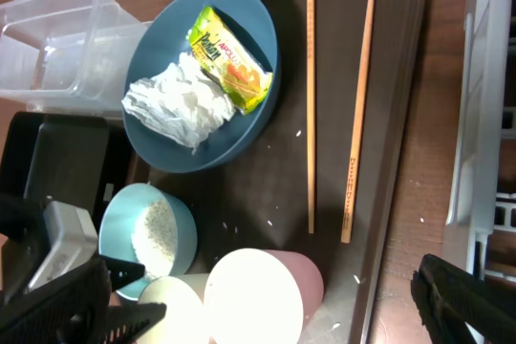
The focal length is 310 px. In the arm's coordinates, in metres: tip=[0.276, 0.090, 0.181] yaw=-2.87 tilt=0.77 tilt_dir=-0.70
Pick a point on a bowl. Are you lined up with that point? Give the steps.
Bowl: pixel (169, 157)
Where the gripper would land if lowered straight down: (366, 249)
Gap right in the picture ≈ -0.199 m
Gap up in the picture ≈ 0.095 m
Picture right, in the arm's axes = (cos(yaw), sin(yaw)) = (cos(-2.87), sin(-2.87)) = (-0.963, -0.268)
Picture up, in the arm's axes = (-sin(yaw), cos(yaw)) = (0.268, -0.963)
Move = gap right · picture right + gap up · picture up = -0.199 · (-0.963, -0.268) + 0.095 · (0.268, -0.963) = (0.217, -0.038) m
Target = tip + move = (0.276, 0.090) + (0.217, -0.038) = (0.493, 0.052) m
Distance to move = √(0.217² + (-0.038)²) = 0.220 m
Lined up (within 0.02 m)? 0.220 ≥ 0.02, so no
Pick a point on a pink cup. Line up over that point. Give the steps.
Pink cup: pixel (265, 283)
Where the gripper would land if lowered straight down: (366, 249)
Gap right in the picture ≈ -0.054 m
Gap up in the picture ≈ -0.019 m
Picture right, in the arm's axes = (cos(yaw), sin(yaw)) = (cos(-2.87), sin(-2.87)) = (-0.963, -0.268)
Picture up, in the arm's axes = (-sin(yaw), cos(yaw)) = (0.268, -0.963)
Move = gap right · picture right + gap up · picture up = -0.054 · (-0.963, -0.268) + (-0.019) · (0.268, -0.963) = (0.047, 0.033) m
Target = tip + move = (0.276, 0.090) + (0.047, 0.033) = (0.323, 0.123) m
Distance to move = √(0.047² + 0.033²) = 0.057 m
Lined up already (within 0.02 m)? 0.057 ≥ 0.02, so no
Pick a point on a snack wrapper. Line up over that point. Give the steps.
Snack wrapper: pixel (231, 66)
Where the gripper would land if lowered straight down: (366, 249)
Gap right in the picture ≈ -0.121 m
Gap up in the picture ≈ 0.185 m
Picture right, in the arm's axes = (cos(yaw), sin(yaw)) = (cos(-2.87), sin(-2.87)) = (-0.963, -0.268)
Picture up, in the arm's axes = (-sin(yaw), cos(yaw)) = (0.268, -0.963)
Move = gap right · picture right + gap up · picture up = -0.121 · (-0.963, -0.268) + 0.185 · (0.268, -0.963) = (0.166, -0.146) m
Target = tip + move = (0.276, 0.090) + (0.166, -0.146) = (0.442, -0.056) m
Distance to move = √(0.166² + (-0.146)²) = 0.221 m
Lined up already (within 0.02 m)? 0.221 ≥ 0.02, so no
